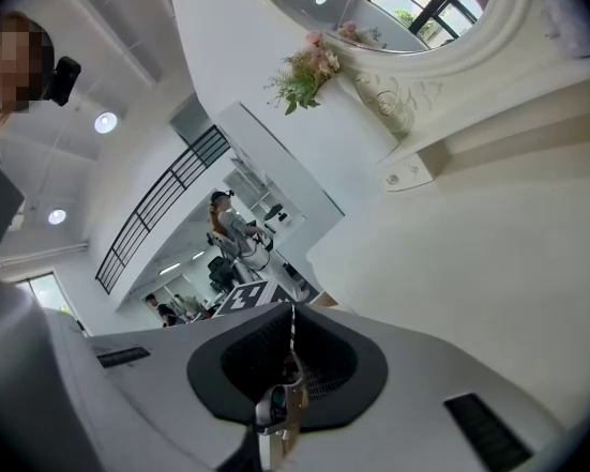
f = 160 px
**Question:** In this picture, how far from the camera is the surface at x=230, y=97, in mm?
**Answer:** 1072 millimetres

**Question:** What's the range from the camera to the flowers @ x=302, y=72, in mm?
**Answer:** 254 millimetres

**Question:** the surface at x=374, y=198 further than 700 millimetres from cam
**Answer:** no

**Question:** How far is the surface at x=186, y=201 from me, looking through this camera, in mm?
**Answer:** 3160 millimetres

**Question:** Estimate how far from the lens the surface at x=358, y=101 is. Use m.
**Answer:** 0.29 metres

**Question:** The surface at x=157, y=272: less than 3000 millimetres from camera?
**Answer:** no

